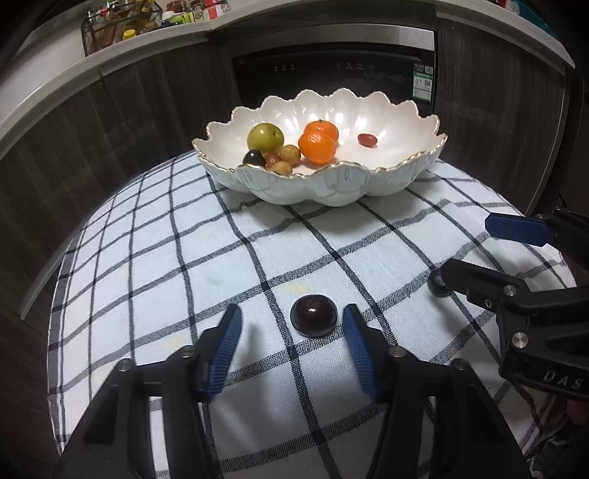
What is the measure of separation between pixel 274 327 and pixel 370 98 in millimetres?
346

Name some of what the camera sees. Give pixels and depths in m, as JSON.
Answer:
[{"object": "white scalloped bowl", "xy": [331, 188], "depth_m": 0.153}, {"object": "dark plum", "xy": [313, 315], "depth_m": 0.124}, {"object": "red grape", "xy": [367, 139], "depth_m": 0.268}, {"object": "checked cloth", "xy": [154, 258], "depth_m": 0.199}, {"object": "dark built-in oven", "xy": [331, 70], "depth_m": 0.419}, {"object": "green fruit", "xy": [265, 136], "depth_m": 0.253}]

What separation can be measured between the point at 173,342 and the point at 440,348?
0.184 m

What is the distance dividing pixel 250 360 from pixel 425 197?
0.219m

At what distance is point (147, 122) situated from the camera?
454 mm

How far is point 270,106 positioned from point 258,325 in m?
0.329

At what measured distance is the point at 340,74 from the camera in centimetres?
41.7

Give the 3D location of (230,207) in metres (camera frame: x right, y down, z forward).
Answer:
(-0.066, -0.046, 0.235)

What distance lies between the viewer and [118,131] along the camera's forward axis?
0.396 metres

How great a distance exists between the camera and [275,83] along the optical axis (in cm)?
52.7

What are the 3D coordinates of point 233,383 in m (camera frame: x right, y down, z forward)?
(-0.036, 0.081, 0.119)

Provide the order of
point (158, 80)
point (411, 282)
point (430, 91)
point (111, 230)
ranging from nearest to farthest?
point (411, 282)
point (111, 230)
point (430, 91)
point (158, 80)

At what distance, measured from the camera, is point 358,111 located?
0.296m

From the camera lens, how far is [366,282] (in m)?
0.155

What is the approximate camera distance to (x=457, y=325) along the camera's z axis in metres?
0.117

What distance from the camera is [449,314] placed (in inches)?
4.87

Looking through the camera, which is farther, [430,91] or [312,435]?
[430,91]

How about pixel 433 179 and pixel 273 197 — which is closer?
pixel 273 197
